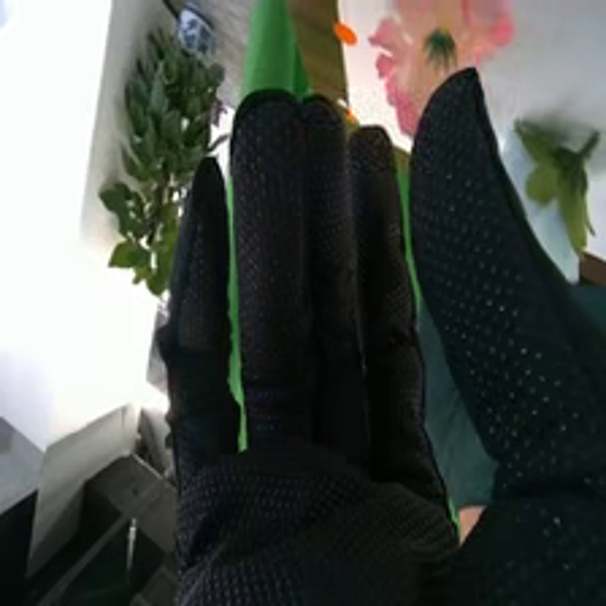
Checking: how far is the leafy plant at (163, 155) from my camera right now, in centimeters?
218.2 cm
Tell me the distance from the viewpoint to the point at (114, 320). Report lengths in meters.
2.339 m
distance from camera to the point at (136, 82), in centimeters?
205.1 cm
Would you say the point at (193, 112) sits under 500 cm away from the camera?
yep
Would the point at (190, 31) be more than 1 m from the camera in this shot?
yep
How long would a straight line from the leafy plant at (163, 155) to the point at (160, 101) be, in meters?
0.209 m
